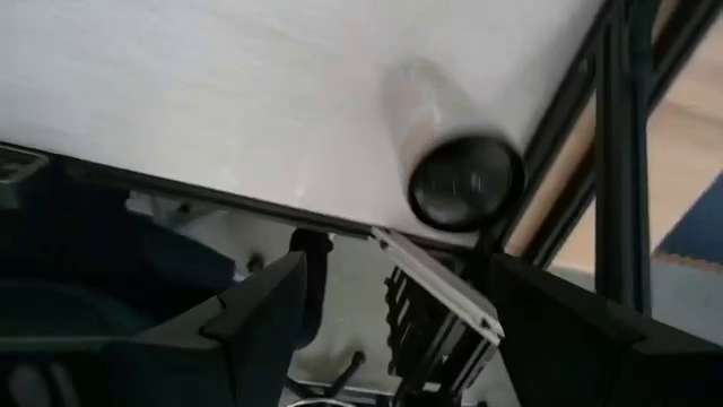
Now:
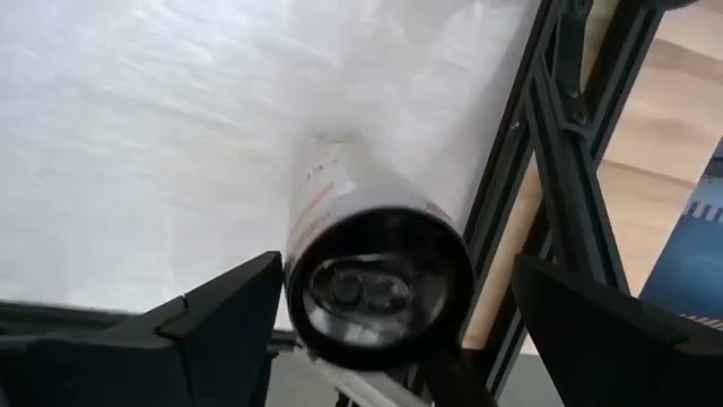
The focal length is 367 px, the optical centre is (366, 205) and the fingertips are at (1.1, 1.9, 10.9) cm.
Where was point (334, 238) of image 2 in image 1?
[438, 152]
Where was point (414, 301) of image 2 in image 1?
[482, 195]
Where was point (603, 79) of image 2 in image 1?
[677, 28]
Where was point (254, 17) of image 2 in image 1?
out of view
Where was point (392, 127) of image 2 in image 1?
[468, 61]
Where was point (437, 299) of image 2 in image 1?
[498, 194]
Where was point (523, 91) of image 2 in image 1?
[598, 32]
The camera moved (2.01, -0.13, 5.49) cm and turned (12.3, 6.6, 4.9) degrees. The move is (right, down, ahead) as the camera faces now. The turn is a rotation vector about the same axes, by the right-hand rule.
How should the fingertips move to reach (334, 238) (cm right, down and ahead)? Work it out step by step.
In image 1: (438, 152)
Lens distortion: small
Corrected for the turn = (438, 152) rotated by (-12.3, -6.6, -4.9) degrees = (393, 227)
Shift in x = 393 - 334 = 59 px
Pixels from centre = 393 - 366 = 27 px
Depth = (focal length * move right - pixels from centre * move ahead) / shift = (367 * 2.01 - 27 * 5.49) / 59 = (737.67 - 148.23) / 59 = 589.44 / 59 = 10.0 cm
Right of the camera = (x - centre x) * depth / focal length = (334 - 366) * 10.0 / 367 = -0.9 cm
Down from the camera = (y - centre y) * depth / focal length = (238 - 205) * 10.0 / 367 = 0.9 cm
Offset = (right, down, depth) - fingertips = (-0.9, 0.9, 10.0) - (1.1, 1.9, 10.9) = (-2.0, -1.0, -0.9) cm
Would the fingertips close on that exact spot? maybe
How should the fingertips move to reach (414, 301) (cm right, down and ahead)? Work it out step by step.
In image 1: (482, 195)
Lens distortion: small
Corrected for the turn = (482, 195) rotated by (-12.3, -6.6, -4.9) degrees = (440, 266)
Shift in y = 266 - 301 = -35 px
Pixels from centre = 266 - 205 = 61 px
Depth = (focal length * move down - pixels from centre * move ahead) / shift = (367 * (-0.13) - 61 * 5.49) / (-35) = (-47.71 - 334.89) / (-35) = -382.6 / (-35) = 10.9 cm
Right of the camera = (x - centre x) * depth / focal length = (414 - 366) * 10.9 / 367 = 1.4 cm
Down from the camera = (y - centre y) * depth / focal length = (301 - 205) * 10.9 / 367 = 2.9 cm
Offset = (right, down, depth) - fingertips = (1.4, 2.9, 10.9) - (1.1, 1.9, 10.9) = (0.3, 1.0, 0.0) cm
Would the fingertips close on that exact spot? yes
